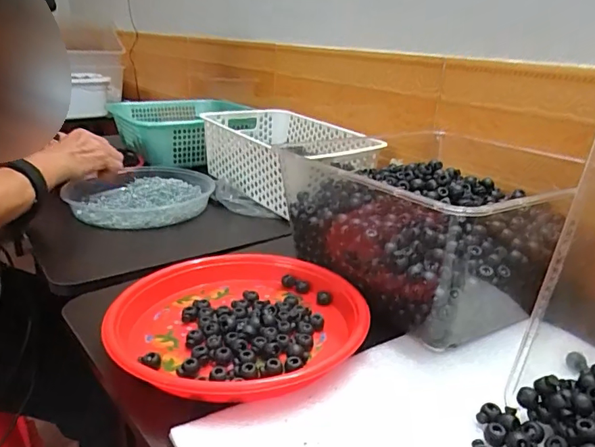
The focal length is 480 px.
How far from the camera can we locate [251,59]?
1082 millimetres

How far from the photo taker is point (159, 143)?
93.0 cm

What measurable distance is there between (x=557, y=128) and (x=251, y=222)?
447 millimetres

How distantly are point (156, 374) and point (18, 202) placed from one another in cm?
34.7

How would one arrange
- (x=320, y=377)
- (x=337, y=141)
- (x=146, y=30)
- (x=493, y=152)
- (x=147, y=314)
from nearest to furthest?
1. (x=320, y=377)
2. (x=147, y=314)
3. (x=493, y=152)
4. (x=337, y=141)
5. (x=146, y=30)

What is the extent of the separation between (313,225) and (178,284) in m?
0.165

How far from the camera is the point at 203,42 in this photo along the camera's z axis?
1.244m

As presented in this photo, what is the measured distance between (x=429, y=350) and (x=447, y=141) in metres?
0.379

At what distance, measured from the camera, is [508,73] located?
2.016 ft

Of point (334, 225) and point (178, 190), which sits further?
point (178, 190)

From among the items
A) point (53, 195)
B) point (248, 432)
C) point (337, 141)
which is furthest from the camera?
point (337, 141)

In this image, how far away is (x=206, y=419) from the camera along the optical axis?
1.175 feet

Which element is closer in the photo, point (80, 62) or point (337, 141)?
point (337, 141)

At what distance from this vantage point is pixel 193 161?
956 millimetres

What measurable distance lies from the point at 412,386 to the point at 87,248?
0.494m

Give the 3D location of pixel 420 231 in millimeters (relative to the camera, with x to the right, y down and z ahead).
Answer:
(120, 8, 469)

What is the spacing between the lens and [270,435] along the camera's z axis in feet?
1.173

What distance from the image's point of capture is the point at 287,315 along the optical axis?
18.38 inches

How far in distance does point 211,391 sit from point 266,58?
838 mm

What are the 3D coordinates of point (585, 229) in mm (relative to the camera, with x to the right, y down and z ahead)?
(300, 6, 503)

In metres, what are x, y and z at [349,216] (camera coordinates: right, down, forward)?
(0.055, -0.008, 0.511)

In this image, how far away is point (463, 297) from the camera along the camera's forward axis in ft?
1.371
